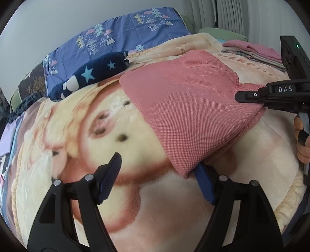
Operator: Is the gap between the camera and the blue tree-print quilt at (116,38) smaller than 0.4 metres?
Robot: No
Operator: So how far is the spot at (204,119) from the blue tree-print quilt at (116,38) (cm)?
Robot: Just about 111.4 centimetres.
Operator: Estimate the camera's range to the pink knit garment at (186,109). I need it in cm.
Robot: That's 14.3 centimetres.
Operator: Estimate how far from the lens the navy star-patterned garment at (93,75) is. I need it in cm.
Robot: 35.0 centimetres from the camera.
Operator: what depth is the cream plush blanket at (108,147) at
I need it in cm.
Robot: The depth is 17.2 centimetres.
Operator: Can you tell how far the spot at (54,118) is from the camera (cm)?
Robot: 27.9 centimetres, roughly.
